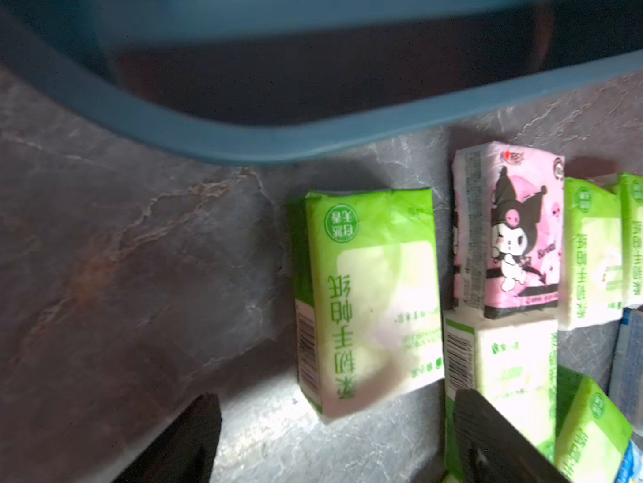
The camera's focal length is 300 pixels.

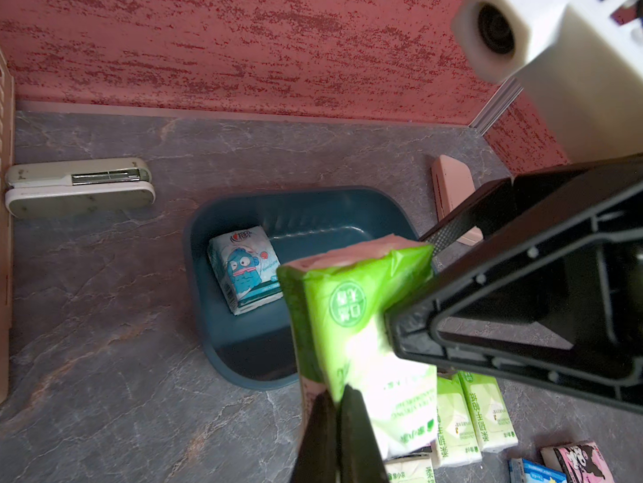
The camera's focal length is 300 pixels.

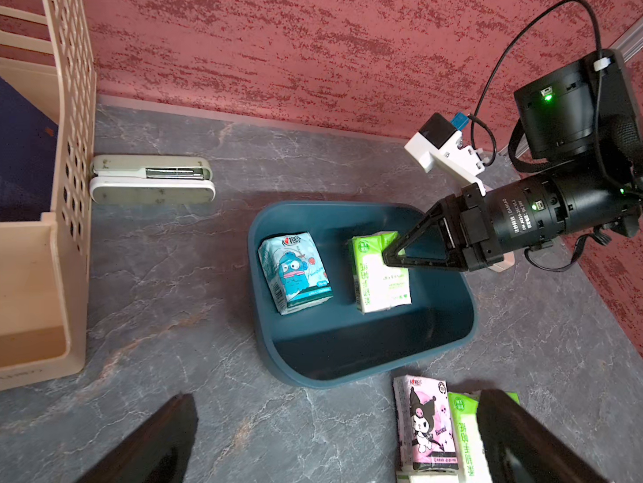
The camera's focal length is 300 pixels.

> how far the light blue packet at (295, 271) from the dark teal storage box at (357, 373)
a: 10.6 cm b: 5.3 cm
a: 10.6 cm
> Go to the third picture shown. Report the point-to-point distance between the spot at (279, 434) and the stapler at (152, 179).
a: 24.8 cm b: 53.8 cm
a: 24.8 cm
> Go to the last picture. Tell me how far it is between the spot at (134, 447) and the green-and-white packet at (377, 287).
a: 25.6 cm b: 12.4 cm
a: 25.6 cm
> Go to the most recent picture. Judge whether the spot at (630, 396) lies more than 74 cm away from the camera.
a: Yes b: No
b: No
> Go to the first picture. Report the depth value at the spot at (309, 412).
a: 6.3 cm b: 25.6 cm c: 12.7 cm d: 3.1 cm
c: 12.7 cm
